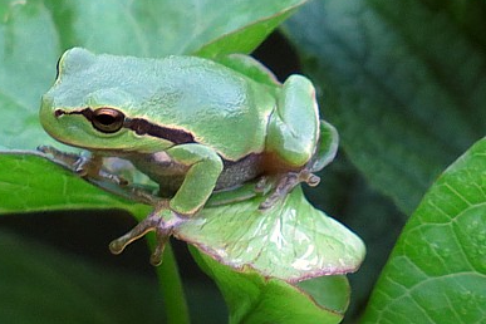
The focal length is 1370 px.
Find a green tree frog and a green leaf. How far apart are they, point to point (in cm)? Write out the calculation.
Green tree frog: pixel (187, 131), depth ≈ 15.5 cm
Green leaf: pixel (275, 237), depth ≈ 13.6 cm
Difference in the image plane ≈ 1.3 cm
Depth difference = 15.5 - 13.6 = 1.9 cm
Total distance = √(difference in the image plane² + depth difference²) = √(1.3² + 1.9²) = 2.3 cm
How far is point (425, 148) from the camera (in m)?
0.170
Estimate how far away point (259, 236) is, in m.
0.136
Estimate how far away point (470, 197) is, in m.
0.136
